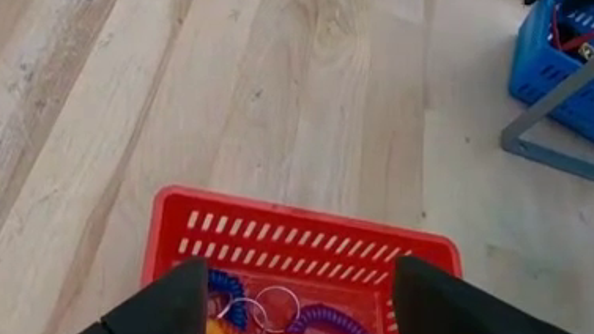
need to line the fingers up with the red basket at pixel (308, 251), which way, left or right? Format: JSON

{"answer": "right"}

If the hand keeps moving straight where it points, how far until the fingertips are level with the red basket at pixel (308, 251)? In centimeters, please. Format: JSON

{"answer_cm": 14.0}

